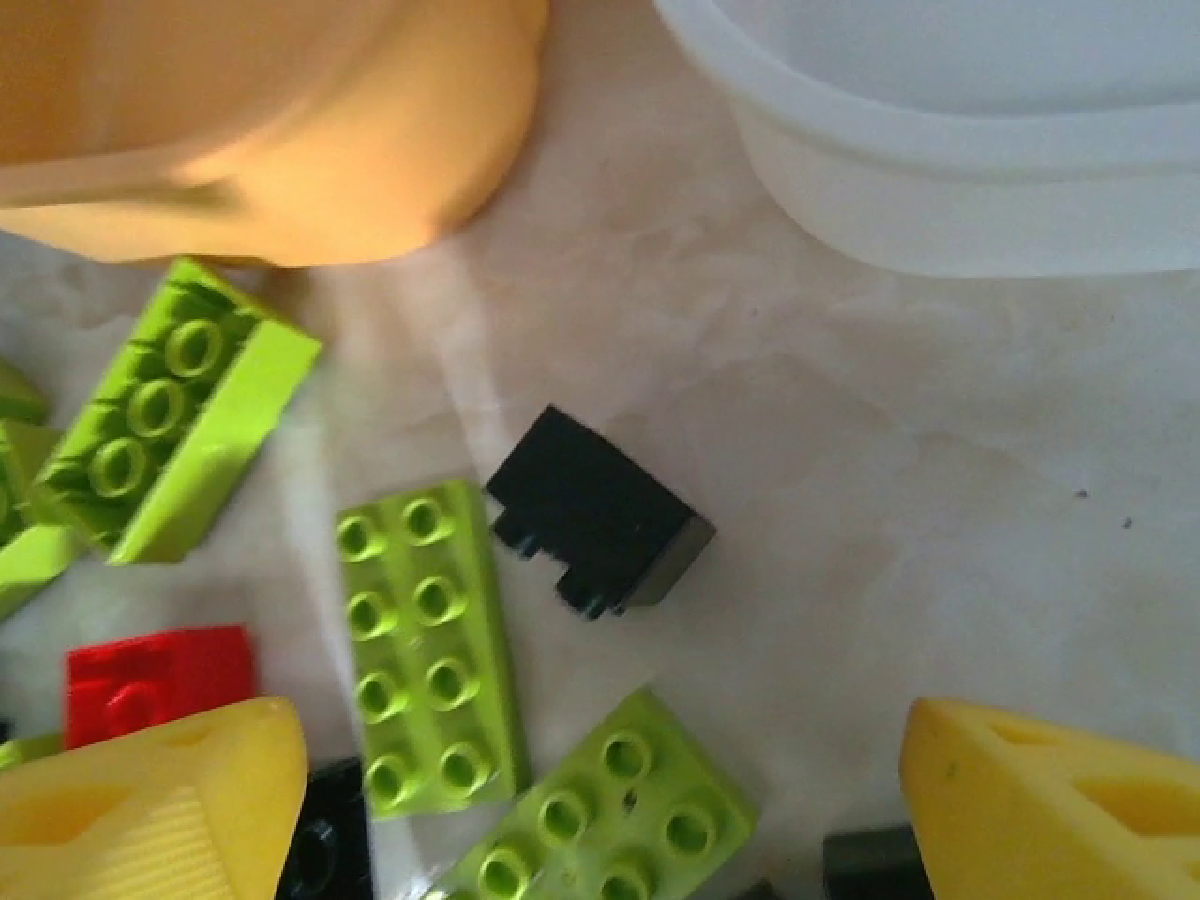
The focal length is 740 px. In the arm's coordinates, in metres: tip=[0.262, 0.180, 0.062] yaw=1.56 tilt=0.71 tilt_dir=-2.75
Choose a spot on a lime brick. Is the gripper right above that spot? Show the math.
Lime brick: pixel (600, 816)
Going straight down, the gripper lands at: (687, 689)
Gap right in the picture ≈ -0.015 m
Gap up in the picture ≈ -0.021 m
Picture right, in the arm's axes = (cos(yaw), sin(yaw)) = (cos(1.56), sin(1.56)) = (0.011, 1.000)
Picture up, in the arm's axes = (-sin(yaw), cos(yaw)) = (-1.000, 0.011)
Move = gap right · picture right + gap up · picture up = -0.015 · (0.011, 1.000) + (-0.021) · (-1.000, 0.011) = (0.021, -0.015) m
Goal = tip + move = (0.262, 0.180) + (0.021, -0.015) = (0.283, 0.165) m
Distance to move = √(0.021² + (-0.015)²) = 0.026 m
Lined up (within 0.02 m)? 0.026 ≥ 0.02, so no
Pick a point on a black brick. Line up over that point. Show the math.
Black brick: pixel (600, 510)
Going straight down, the gripper lands at: (687, 689)
Gap right in the picture ≈ -0.006 m
Gap up in the picture ≈ 0.031 m
Picture right, in the arm's axes = (cos(yaw), sin(yaw)) = (cos(1.56), sin(1.56)) = (0.011, 1.000)
Picture up, in the arm's axes = (-sin(yaw), cos(yaw)) = (-1.000, 0.011)
Move = gap right · picture right + gap up · picture up = -0.006 · (0.011, 1.000) + 0.031 · (-1.000, 0.011) = (-0.031, -0.006) m
Goal = tip + move = (0.262, 0.180) + (-0.031, -0.006) = (0.231, 0.174) m
Distance to move = √((-0.031)² + (-0.006)²) = 0.032 m
Lined up already (within 0.02 m)? 0.032 ≥ 0.02, so no
